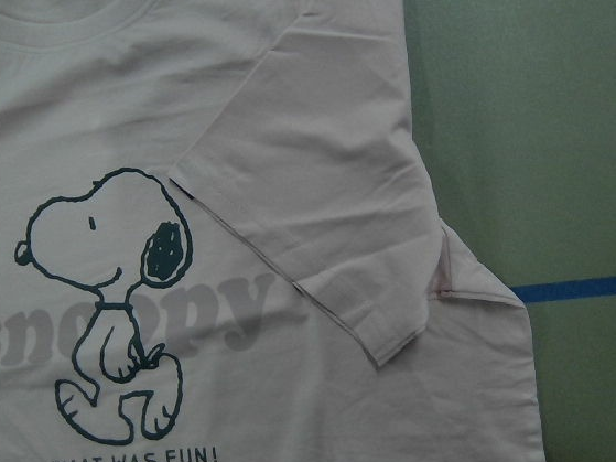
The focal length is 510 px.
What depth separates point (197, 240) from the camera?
0.316m

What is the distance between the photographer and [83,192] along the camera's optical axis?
0.331 meters

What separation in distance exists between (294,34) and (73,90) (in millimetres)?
150

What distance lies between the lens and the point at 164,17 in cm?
32.3

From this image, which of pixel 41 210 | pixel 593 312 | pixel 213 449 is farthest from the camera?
pixel 41 210

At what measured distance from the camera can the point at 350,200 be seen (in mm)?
297

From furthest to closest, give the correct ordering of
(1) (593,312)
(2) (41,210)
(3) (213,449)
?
(2) (41,210) > (3) (213,449) > (1) (593,312)

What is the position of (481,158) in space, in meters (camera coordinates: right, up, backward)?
(0.098, 0.041, -0.286)

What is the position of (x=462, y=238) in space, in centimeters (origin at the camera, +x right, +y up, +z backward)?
(8.8, -0.4, -28.7)

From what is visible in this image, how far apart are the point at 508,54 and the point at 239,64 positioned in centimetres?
15.9

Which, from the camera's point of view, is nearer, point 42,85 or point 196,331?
point 196,331

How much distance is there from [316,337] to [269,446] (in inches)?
2.75

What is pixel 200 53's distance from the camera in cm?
31.8

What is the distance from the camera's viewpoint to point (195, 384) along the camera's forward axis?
313 mm

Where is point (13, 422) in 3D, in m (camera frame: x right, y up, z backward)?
(-0.190, -0.124, -0.335)

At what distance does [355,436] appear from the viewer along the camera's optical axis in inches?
11.58

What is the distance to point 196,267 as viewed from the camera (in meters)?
0.315

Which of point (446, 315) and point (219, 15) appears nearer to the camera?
point (446, 315)

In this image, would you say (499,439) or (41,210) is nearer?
(499,439)

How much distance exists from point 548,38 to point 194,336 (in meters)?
0.269

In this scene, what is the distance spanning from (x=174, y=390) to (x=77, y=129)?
0.178 metres

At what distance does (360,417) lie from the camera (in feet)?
0.964

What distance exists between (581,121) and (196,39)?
233mm
